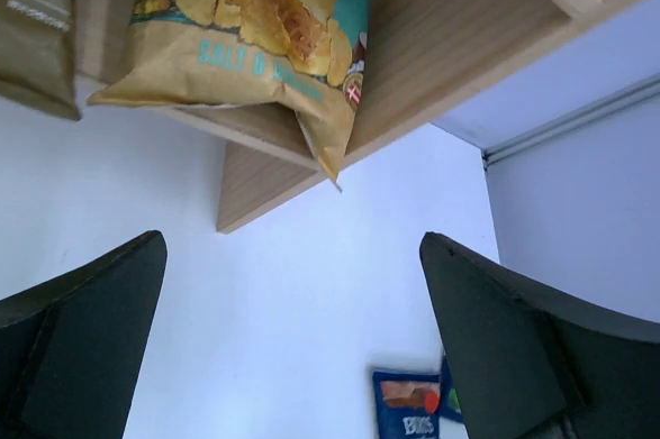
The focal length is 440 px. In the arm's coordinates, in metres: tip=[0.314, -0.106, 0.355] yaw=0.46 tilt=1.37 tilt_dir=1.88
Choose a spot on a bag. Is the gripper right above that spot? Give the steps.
Bag: at (251, 8)
Where the gripper would land: (80, 338)
Error right in the picture ≈ 0.003 m
Error up in the picture ≈ 0.163 m
Picture right, in the arm's axes = (cos(yaw), sin(yaw)) = (cos(0.46), sin(0.46)) = (0.896, 0.444)
Picture up, in the arm's axes = (-sin(yaw), cos(yaw)) = (-0.444, 0.896)
Move = error right × picture right + error up × picture up = 0.003 × (0.896, 0.444) + 0.163 × (-0.444, 0.896) = (-0.070, 0.147) m
New position = tip + move = (0.314, -0.106) + (-0.070, 0.147) = (0.244, 0.041) m
Length of the move = √((-0.070)² + 0.147²) = 0.163 m
Lined up (within 0.02 m)? 0.163 ≥ 0.02, so no
